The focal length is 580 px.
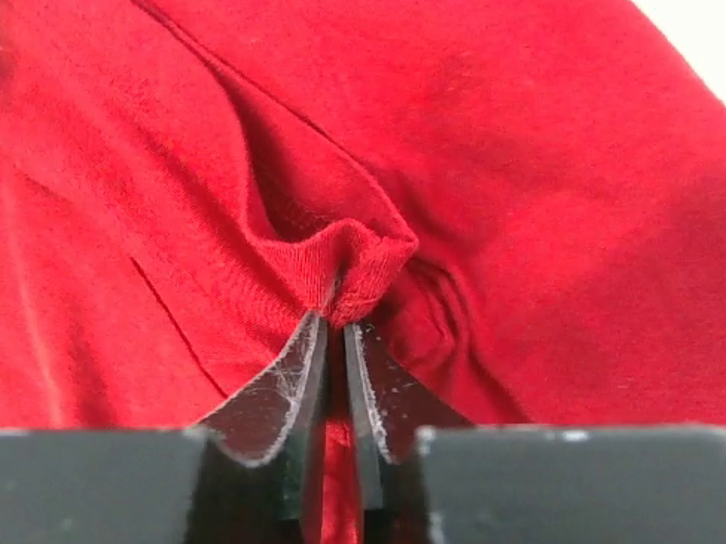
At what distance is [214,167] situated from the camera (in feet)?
0.518

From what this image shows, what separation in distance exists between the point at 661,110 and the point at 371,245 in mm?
74

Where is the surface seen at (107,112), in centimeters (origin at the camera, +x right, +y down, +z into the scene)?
(-7.6, -4.7, 16.7)

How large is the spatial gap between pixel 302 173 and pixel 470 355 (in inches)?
2.54

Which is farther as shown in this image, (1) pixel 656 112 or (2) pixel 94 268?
(2) pixel 94 268

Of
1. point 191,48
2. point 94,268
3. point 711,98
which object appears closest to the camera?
point 711,98

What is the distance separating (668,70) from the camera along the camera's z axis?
132 mm

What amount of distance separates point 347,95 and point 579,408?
9.7 cm

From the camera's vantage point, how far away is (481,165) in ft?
0.474

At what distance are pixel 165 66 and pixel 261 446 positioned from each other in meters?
0.124

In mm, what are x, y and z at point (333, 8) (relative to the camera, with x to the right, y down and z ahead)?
(-7, -66, 143)

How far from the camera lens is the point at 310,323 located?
0.452ft

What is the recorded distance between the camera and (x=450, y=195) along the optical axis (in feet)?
0.485

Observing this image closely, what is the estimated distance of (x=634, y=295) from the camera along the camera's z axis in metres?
0.141

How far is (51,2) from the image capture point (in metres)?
0.170

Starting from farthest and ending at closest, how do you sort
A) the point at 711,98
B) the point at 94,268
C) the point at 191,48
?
the point at 94,268, the point at 191,48, the point at 711,98

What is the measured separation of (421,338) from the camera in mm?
151

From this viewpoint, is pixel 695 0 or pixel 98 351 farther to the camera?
pixel 98 351

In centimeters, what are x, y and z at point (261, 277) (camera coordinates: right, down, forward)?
(-2.8, 0.1, 15.7)

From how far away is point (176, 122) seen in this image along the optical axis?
159mm

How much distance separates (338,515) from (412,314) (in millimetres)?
62

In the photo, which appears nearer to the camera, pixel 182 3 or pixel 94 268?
pixel 182 3
